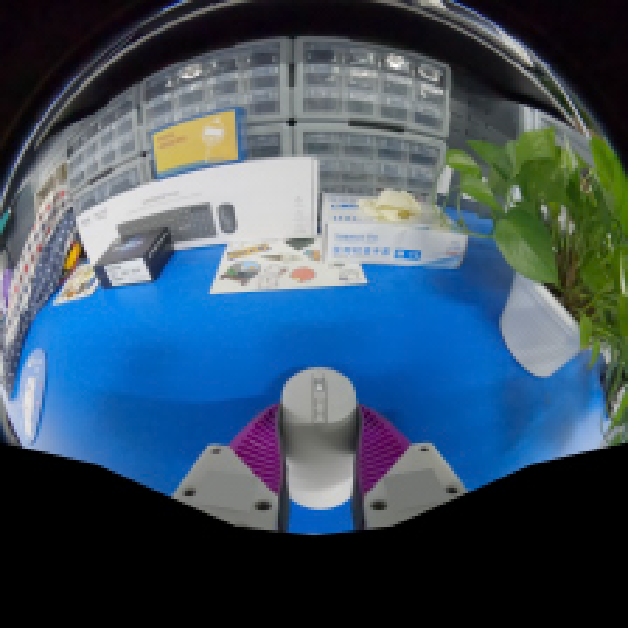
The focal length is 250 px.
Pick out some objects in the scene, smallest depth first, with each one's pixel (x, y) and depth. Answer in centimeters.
1. yellow and blue box: [211, 138]; 26.1 cm
2. small black box: [141, 256]; 29.3 cm
3. gray plastic drawer cabinet: [267, 141]; 32.7 cm
4. white keyboard box: [259, 200]; 34.3 cm
5. sticker sheet: [295, 262]; 34.9 cm
6. gray plastic drawer cabinet: [354, 161]; 36.3 cm

